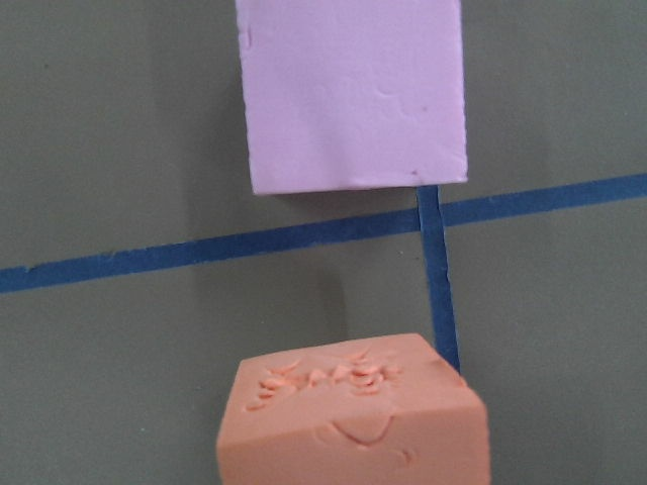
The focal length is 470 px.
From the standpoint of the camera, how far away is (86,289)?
188 millimetres

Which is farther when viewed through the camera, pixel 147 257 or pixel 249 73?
pixel 147 257

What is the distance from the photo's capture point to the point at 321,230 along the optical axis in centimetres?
19.0

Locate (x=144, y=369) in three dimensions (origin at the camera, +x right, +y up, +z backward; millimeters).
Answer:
(-74, -51, -193)

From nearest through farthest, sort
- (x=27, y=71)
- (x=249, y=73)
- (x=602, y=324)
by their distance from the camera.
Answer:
1. (x=249, y=73)
2. (x=27, y=71)
3. (x=602, y=324)

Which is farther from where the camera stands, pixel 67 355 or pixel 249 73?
pixel 67 355

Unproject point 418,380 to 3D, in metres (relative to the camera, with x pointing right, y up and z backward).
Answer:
(0.024, -0.035, -0.120)

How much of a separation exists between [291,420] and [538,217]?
0.139m

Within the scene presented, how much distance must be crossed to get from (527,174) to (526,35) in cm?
5.5

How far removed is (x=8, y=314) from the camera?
0.188 metres

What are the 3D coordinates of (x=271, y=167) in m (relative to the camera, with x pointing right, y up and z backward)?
(-0.014, 0.021, -0.130)

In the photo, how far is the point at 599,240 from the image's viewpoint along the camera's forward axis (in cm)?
19.7

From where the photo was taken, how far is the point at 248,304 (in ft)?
0.630

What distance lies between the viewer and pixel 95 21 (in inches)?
6.98

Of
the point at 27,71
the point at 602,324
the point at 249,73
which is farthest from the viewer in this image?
the point at 602,324

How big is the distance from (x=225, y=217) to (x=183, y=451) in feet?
0.330

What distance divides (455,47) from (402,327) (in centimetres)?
11.2

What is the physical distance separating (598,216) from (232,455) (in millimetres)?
174

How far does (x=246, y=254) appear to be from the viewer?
0.190m

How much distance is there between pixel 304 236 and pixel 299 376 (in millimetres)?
71

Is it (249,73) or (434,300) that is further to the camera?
(434,300)

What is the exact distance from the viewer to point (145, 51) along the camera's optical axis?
0.589ft

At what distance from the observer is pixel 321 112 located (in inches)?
5.09
